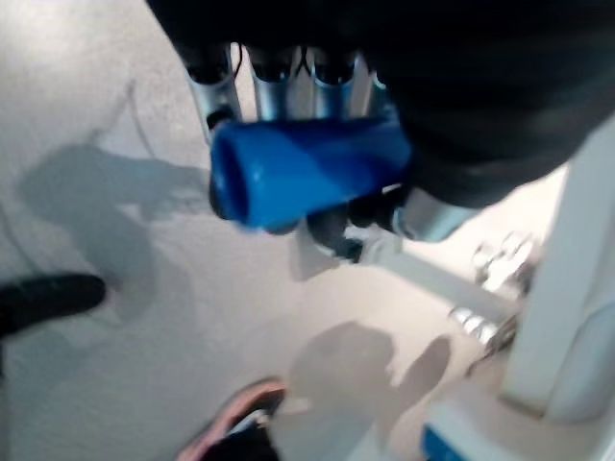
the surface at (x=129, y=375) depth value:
53.6 centimeters.
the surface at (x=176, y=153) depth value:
47.7 centimeters.
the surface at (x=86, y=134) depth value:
41.6 centimeters.
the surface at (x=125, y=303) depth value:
50.2 centimeters.
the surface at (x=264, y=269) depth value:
62.0 centimeters.
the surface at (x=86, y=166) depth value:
42.7 centimeters.
